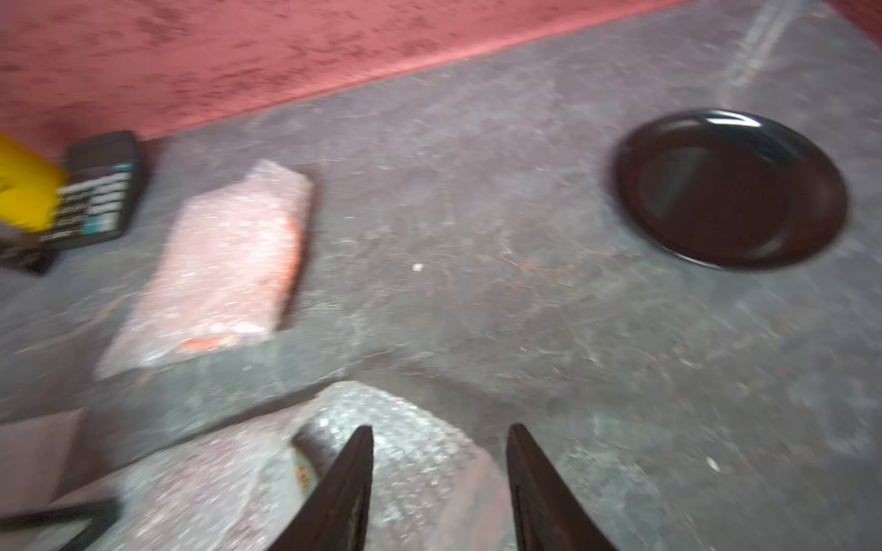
The left/right gap between the gripper fingers and the bubble wrap located at (x=212, y=301) measures 0.191 metres to the left.
